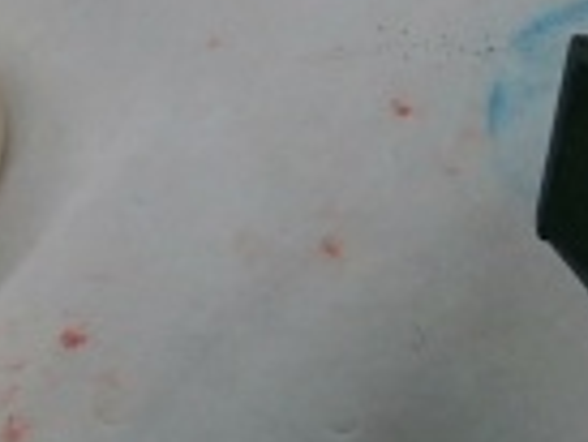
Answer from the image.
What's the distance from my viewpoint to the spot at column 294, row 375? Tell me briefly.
In this image, the depth of the spot at column 294, row 375 is roughly 0.15 meters.

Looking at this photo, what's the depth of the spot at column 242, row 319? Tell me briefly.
The distance between the lens and the spot at column 242, row 319 is 0.15 meters.

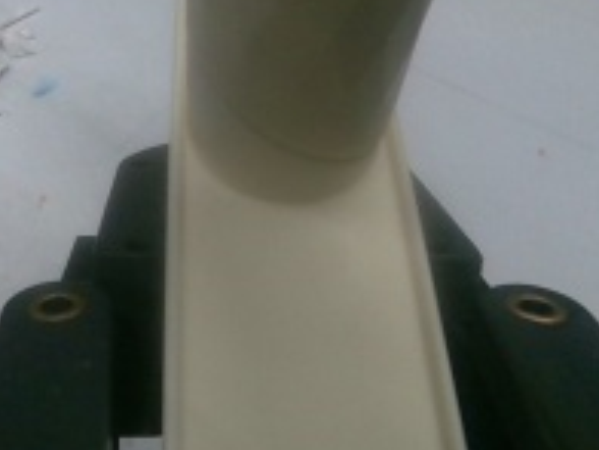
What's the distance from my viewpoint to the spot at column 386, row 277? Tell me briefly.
In this image, the depth of the spot at column 386, row 277 is roughly 0.08 meters.

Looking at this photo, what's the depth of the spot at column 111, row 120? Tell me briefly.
The distance between the lens and the spot at column 111, row 120 is 0.26 meters.

